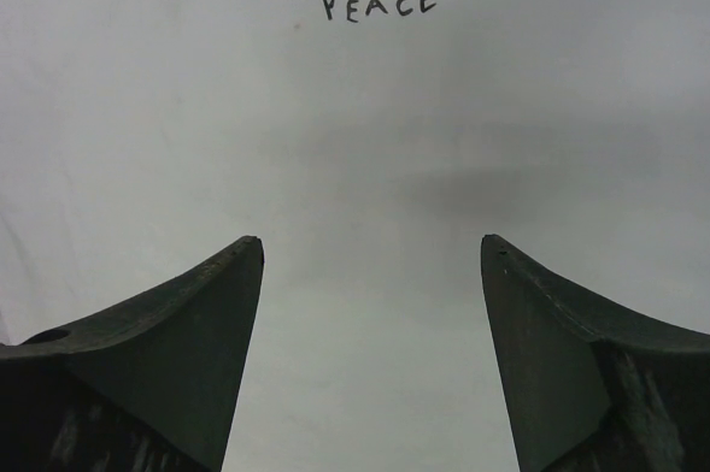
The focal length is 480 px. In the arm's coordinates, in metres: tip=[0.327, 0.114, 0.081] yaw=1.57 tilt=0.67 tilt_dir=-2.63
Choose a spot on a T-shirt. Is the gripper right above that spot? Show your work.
T-shirt: at (365, 81)
Going straight down, the gripper lands at: (429, 189)
Error right in the image ~ -0.028 m
Error up in the image ~ 0.046 m
Image right, in the arm's axes = (cos(yaw), sin(yaw)) = (cos(1.57), sin(1.57)) = (0.001, 1.000)
Image up, in the arm's axes = (-sin(yaw), cos(yaw)) = (-1.000, 0.001)
Move = error right * image right + error up * image up = -0.028 * (0.001, 1.000) + 0.046 * (-1.000, 0.001) = (-0.046, -0.028) m
New position = tip + move = (0.327, 0.114) + (-0.046, -0.028) = (0.281, 0.086) m
Length of the move = sqrt((-0.046)**2 + (-0.028)**2) = 0.054 m
Lined up (within 0.02 m)? 0.054 >= 0.02, so no
